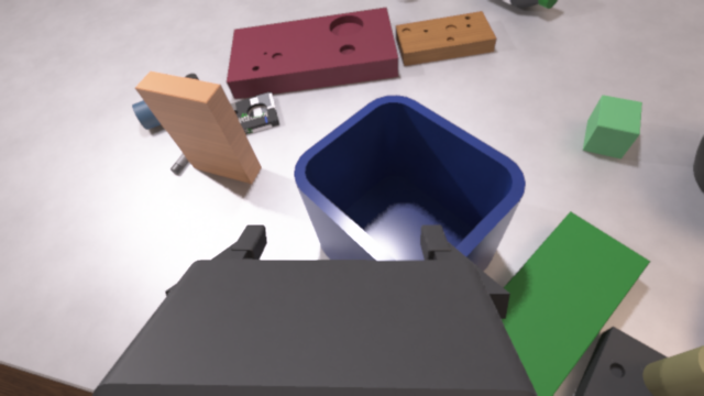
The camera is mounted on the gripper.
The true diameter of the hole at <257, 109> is 2.5 cm.
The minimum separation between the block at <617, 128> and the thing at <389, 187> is 14.3 cm.
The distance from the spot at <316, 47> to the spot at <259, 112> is 11.0 cm.
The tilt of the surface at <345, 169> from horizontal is 90 degrees.
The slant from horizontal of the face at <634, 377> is 0 degrees.
